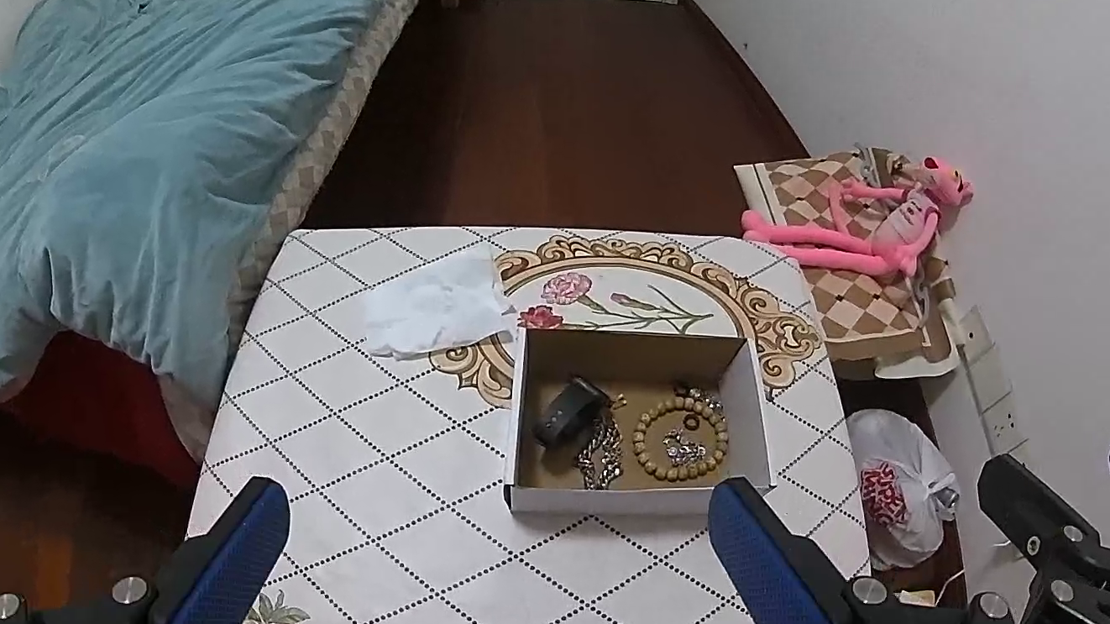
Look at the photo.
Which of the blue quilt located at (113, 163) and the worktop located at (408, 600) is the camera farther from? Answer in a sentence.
Between the blue quilt located at (113, 163) and the worktop located at (408, 600), the object deeper in the scene is the blue quilt.
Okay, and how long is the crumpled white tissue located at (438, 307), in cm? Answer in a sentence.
The physical length of the crumpled white tissue located at (438, 307) comes to roughly 12.9 centimetres.
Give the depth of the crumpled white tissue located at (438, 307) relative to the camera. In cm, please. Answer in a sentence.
The distance between the lens and the crumpled white tissue located at (438, 307) is 45.9 centimetres.
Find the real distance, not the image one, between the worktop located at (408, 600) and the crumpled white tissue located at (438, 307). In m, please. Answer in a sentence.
A string stretched from the worktop located at (408, 600) to the crumpled white tissue located at (438, 307) would measure 0.249 metres.
